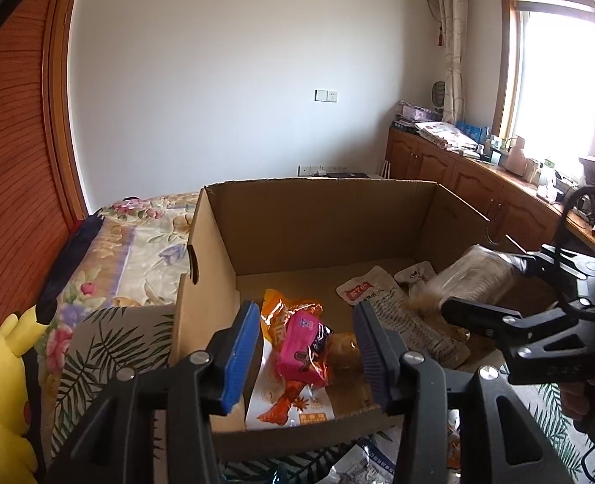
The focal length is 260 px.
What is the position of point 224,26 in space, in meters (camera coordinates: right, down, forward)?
(-0.494, -1.391, 1.210)

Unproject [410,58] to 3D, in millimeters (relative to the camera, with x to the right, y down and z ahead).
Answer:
(904, -1497, 1584)

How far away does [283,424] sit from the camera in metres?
0.16

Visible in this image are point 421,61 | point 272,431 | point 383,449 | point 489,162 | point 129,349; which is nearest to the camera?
point 272,431

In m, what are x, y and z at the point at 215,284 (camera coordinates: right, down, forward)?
(-0.070, 0.036, 0.212)

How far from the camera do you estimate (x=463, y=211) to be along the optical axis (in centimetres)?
27.3

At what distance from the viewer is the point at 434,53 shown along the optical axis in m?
1.56

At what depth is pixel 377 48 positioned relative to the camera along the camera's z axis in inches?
59.38

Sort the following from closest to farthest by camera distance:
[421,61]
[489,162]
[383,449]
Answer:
1. [383,449]
2. [489,162]
3. [421,61]

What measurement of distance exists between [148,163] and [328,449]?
196.1cm

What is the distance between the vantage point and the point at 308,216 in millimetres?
301

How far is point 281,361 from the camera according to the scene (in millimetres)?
195

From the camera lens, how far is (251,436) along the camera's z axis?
3.13 inches

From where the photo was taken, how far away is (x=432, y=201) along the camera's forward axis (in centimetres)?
32.6

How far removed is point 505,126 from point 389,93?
953mm

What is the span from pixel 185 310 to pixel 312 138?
190.7 centimetres

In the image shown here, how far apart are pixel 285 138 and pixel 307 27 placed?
2.841 feet

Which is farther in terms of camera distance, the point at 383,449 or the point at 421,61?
the point at 421,61

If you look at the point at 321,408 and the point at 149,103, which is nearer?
the point at 321,408

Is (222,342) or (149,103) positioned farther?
(149,103)

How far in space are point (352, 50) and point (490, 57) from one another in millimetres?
1042

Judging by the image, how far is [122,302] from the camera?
1.738 feet

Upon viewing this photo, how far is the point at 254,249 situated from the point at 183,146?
5.441 feet
